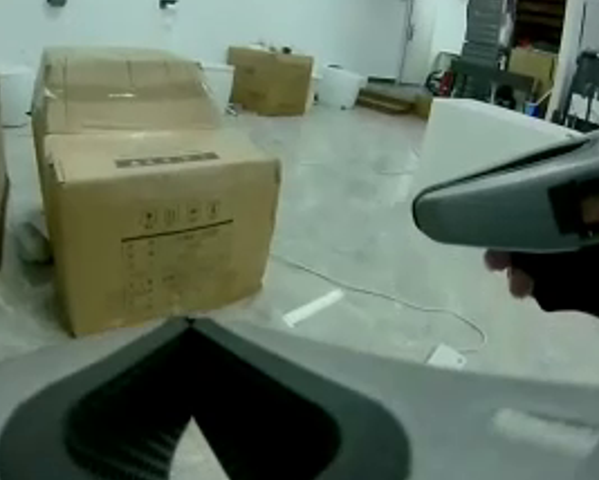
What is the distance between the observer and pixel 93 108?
2.441ft

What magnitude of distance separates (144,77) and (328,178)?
1.294 metres

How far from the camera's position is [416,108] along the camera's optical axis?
14.482 feet

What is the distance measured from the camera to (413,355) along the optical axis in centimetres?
99.7

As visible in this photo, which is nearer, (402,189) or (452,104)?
(452,104)

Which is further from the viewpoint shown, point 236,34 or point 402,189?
point 236,34

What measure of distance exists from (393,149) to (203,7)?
216.2cm

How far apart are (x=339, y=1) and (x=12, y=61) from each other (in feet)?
12.467

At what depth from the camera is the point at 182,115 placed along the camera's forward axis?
91.8 cm

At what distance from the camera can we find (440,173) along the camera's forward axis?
1872mm

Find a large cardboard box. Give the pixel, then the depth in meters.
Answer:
(144, 225), 0.655 meters

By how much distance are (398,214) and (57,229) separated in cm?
152.9

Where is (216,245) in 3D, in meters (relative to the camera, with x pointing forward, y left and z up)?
(0.821, 0.198, -0.018)

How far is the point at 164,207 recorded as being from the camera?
0.664 metres

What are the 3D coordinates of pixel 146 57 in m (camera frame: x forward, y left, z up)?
(0.885, 0.461, 0.575)

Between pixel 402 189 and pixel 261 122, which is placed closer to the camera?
pixel 402 189

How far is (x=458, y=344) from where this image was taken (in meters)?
1.064

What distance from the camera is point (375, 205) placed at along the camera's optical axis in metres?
1.784
